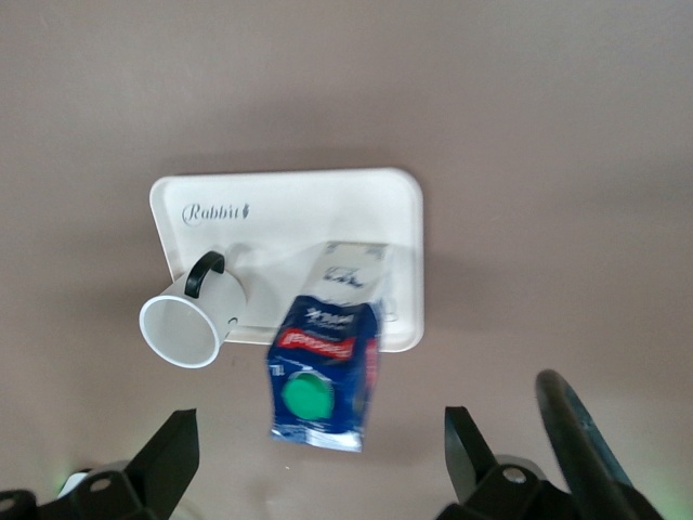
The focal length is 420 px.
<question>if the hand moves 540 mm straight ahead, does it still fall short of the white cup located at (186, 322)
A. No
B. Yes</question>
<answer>A</answer>
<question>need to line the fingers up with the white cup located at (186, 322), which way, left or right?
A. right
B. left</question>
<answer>B</answer>
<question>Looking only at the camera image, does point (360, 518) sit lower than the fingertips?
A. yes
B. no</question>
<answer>A</answer>
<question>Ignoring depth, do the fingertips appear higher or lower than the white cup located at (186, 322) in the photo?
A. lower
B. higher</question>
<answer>A</answer>
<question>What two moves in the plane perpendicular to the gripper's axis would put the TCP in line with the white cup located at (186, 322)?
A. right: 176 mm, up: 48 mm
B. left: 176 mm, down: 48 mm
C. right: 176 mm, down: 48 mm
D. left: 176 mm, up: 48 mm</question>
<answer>B</answer>
